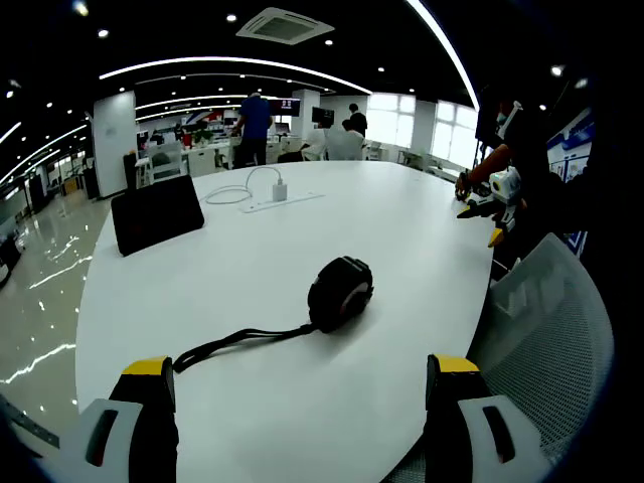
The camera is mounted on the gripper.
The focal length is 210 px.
further back: point <274, 302> or the tape measure	Point <274, 302>
Distance (point <267, 224>, point <392, 424>)	468 mm
dist point <409, 242> to point <321, 204>	289 mm
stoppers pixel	Stoppers not found
